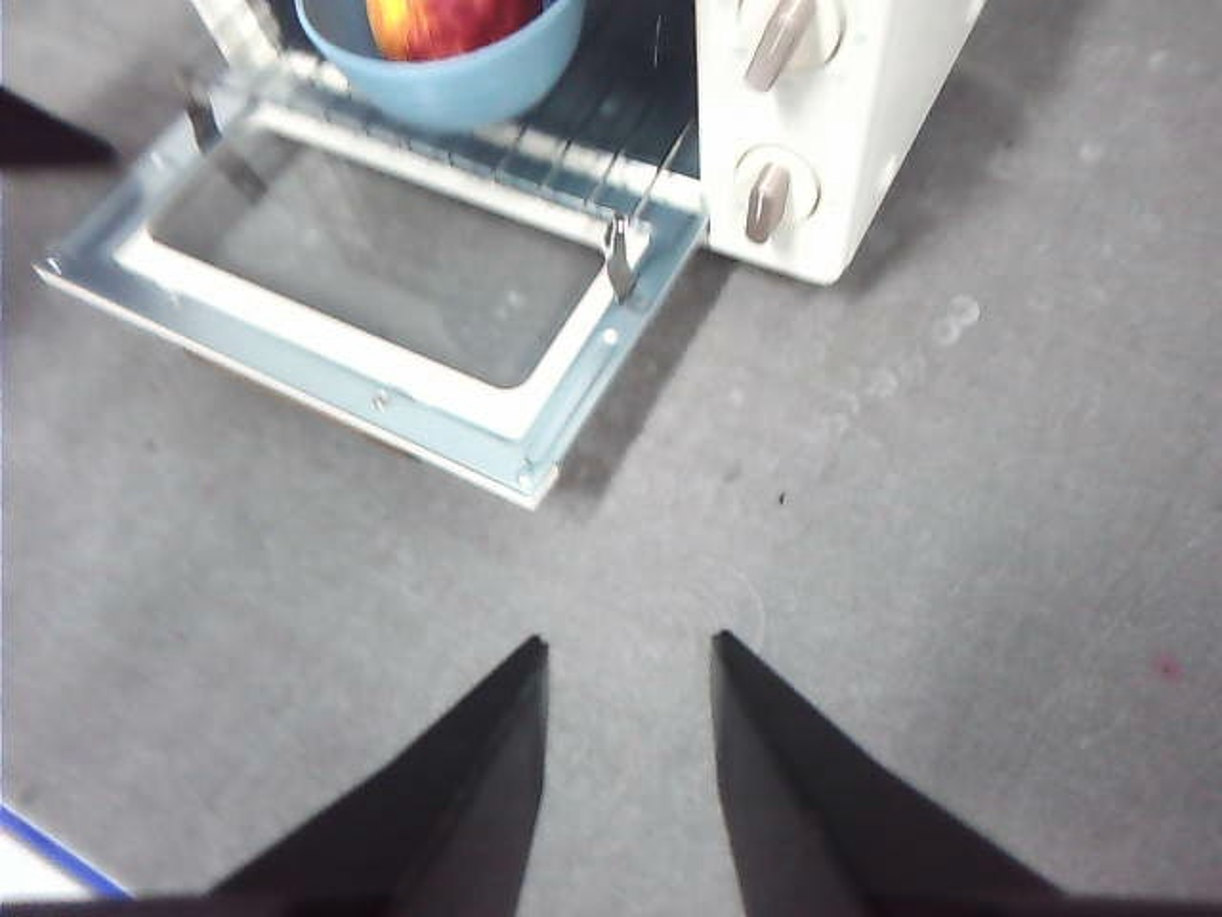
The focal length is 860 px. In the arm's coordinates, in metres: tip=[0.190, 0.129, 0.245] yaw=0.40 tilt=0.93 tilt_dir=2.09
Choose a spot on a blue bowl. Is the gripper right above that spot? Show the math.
Blue bowl: at (489, 85)
Going straight down, the gripper lands at: (716, 863)
Offset right in the picture ≈ -0.071 m
Offset up in the picture ≈ 0.269 m
Picture right, in the arm's axes = (cos(yaw), sin(yaw)) = (cos(0.40), sin(0.40)) = (0.921, 0.389)
Picture up, in the arm's axes = (-sin(yaw), cos(yaw)) = (-0.389, 0.921)
Move = offset right * picture right + offset up * picture up = -0.071 * (0.921, 0.389) + 0.269 * (-0.389, 0.921) = (-0.170, 0.220) m
New position = tip + move = (0.190, 0.129) + (-0.170, 0.220) = (0.020, 0.349) m
Distance to move = sqrt((-0.170)^2 + 0.220^2) = 0.278 m
Lined up (within 0.02 m)? 0.278 >= 0.02, so no
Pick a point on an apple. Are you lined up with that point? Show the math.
Apple: at (413, 29)
Going straight down, the gripper lands at: (716, 863)
Offset right in the picture ≈ -0.103 m
Offset up in the picture ≈ 0.296 m
Picture right, in the arm's axes = (cos(yaw), sin(yaw)) = (cos(0.40), sin(0.40)) = (0.921, 0.389)
Picture up, in the arm's axes = (-sin(yaw), cos(yaw)) = (-0.389, 0.921)
Move = offset right * picture right + offset up * picture up = -0.103 * (0.921, 0.389) + 0.296 * (-0.389, 0.921) = (-0.210, 0.233) m
New position = tip + move = (0.190, 0.129) + (-0.210, 0.233) = (-0.020, 0.362) m
Distance to move = sqrt((-0.210)^2 + 0.233^2) = 0.314 m
Lined up (within 0.02 m)? 0.314 >= 0.02, so no
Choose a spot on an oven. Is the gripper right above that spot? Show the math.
Oven: at (447, 295)
Going straight down, the gripper lands at: (716, 863)
Offset right in the picture ≈ -0.125 m
Offset up in the picture ≈ 0.266 m
Picture right, in the arm's axes = (cos(yaw), sin(yaw)) = (cos(0.40), sin(0.40)) = (0.921, 0.389)
Picture up, in the arm's axes = (-sin(yaw), cos(yaw)) = (-0.389, 0.921)
Move = offset right * picture right + offset up * picture up = -0.125 * (0.921, 0.389) + 0.266 * (-0.389, 0.921) = (-0.219, 0.196) m
New position = tip + move = (0.190, 0.129) + (-0.219, 0.196) = (-0.029, 0.325) m
Distance to move = sqrt((-0.219)^2 + 0.196^2) = 0.294 m
Lined up (within 0.02 m)? 0.294 >= 0.02, so no
